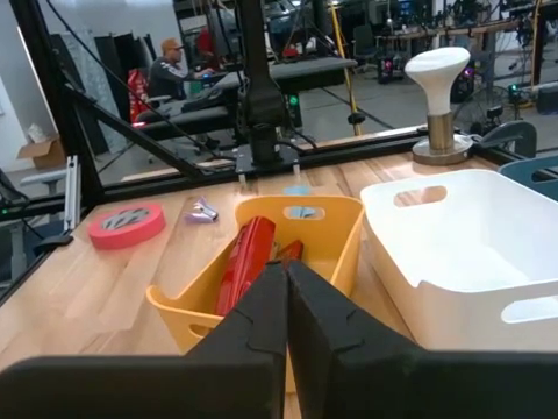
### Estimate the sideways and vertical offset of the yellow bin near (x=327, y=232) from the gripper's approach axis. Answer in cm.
The alignment correction needed for the yellow bin near (x=327, y=232) in the tool frame is 7.2 cm right and 10.8 cm down.

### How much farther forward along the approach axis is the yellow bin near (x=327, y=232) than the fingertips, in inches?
It's 11.0 in.

